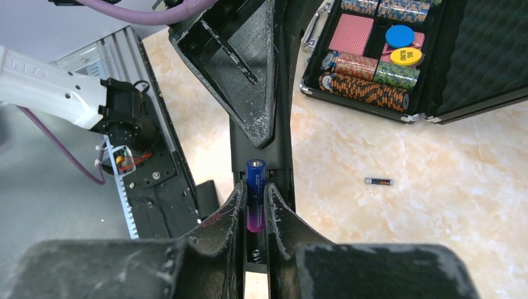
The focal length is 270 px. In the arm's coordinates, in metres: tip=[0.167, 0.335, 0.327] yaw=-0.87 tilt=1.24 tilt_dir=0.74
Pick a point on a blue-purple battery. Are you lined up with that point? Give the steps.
Blue-purple battery: at (255, 174)
Spot straight below the gripper: (256, 188)
Gap right in the picture ~ 0.000 m
Gap up in the picture ~ 0.004 m
Picture right, in the arm's axes = (cos(yaw), sin(yaw)) = (cos(-0.87), sin(-0.87)) = (0.645, -0.764)
Picture up, in the arm's axes = (-sin(yaw), cos(yaw)) = (0.764, 0.645)
Move = gap right * picture right + gap up * picture up = 0.000 * (0.645, -0.764) + 0.004 * (0.764, 0.645) = (0.003, 0.003) m
Goal = tip + move = (0.167, 0.335) + (0.003, 0.003) = (0.170, 0.338) m
Length of the move = sqrt(0.003**2 + 0.003**2) = 0.004 m
Lined up (within 0.02 m)? 0.004 < 0.02, so yes
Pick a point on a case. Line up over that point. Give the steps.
Case: at (472, 82)
Spot straight below the gripper: (256, 188)
Gap right in the picture ~ 0.282 m
Gap up in the picture ~ 0.196 m
Picture right, in the arm's axes = (cos(yaw), sin(yaw)) = (cos(-0.87), sin(-0.87)) = (0.645, -0.764)
Picture up, in the arm's axes = (-sin(yaw), cos(yaw)) = (0.764, 0.645)
Move = gap right * picture right + gap up * picture up = 0.282 * (0.645, -0.764) + 0.196 * (0.764, 0.645) = (0.332, -0.089) m
Goal = tip + move = (0.167, 0.335) + (0.332, -0.089) = (0.499, 0.246) m
Length of the move = sqrt(0.332**2 + (-0.089)**2) = 0.344 m
Lined up before the move (within 0.02 m)? 0.344 >= 0.02, so no
